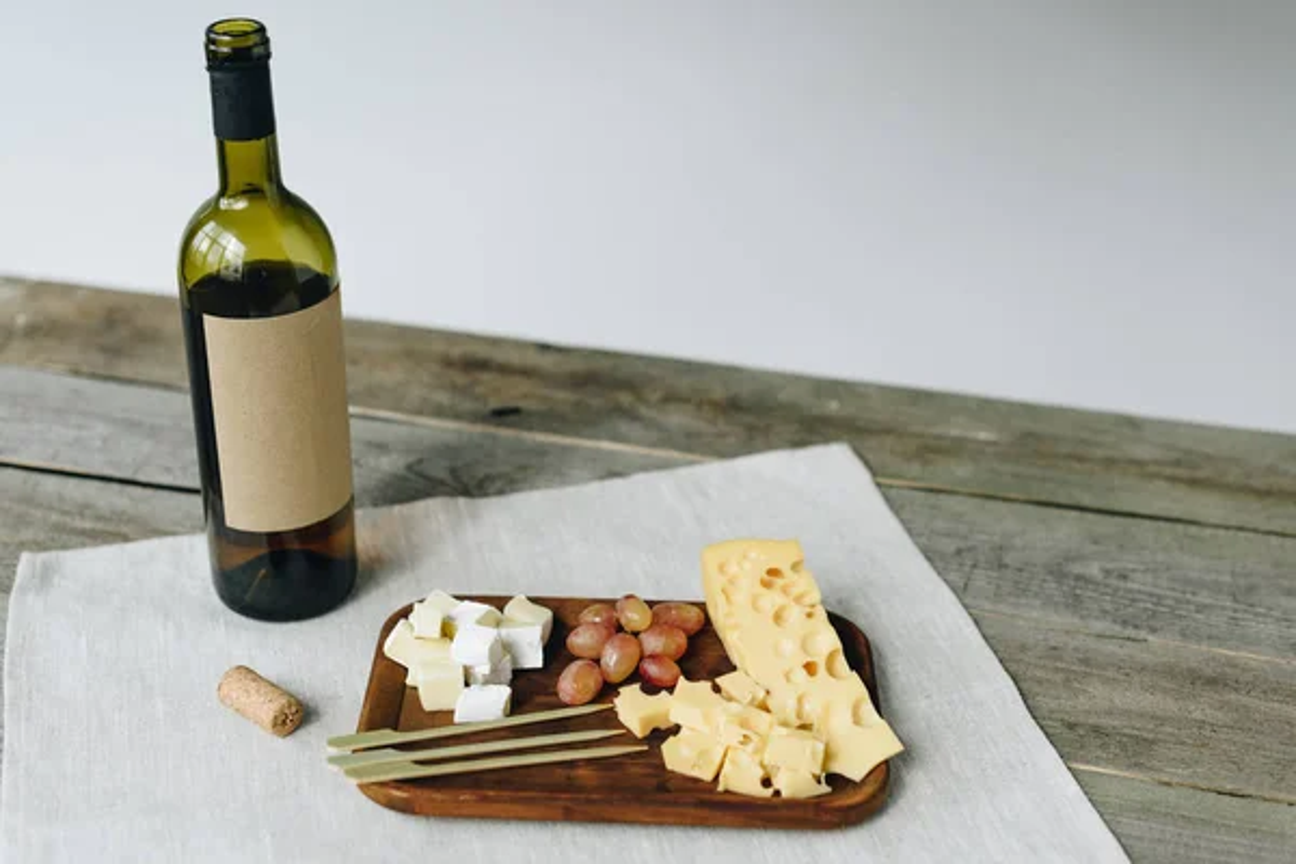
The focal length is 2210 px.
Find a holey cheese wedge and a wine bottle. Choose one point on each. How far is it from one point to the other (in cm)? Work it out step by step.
Holey cheese wedge: pixel (793, 649), depth ≈ 104.2 cm
Wine bottle: pixel (266, 361), depth ≈ 104.3 cm
Difference across the image ≈ 28.3 cm
Depth difference = 104.3 - 104.2 = 0.1 cm
Straight-line distance = √(difference across the image² + depth difference²) = √(28.3² + 0.1²) = 28.3 cm
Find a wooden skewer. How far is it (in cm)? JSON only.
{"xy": [478, 763], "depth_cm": 99.4}
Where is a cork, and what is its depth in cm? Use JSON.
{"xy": [260, 700], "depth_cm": 103.4}
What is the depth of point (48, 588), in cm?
112.8
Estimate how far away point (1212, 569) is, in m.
1.209
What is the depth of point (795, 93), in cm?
136.8
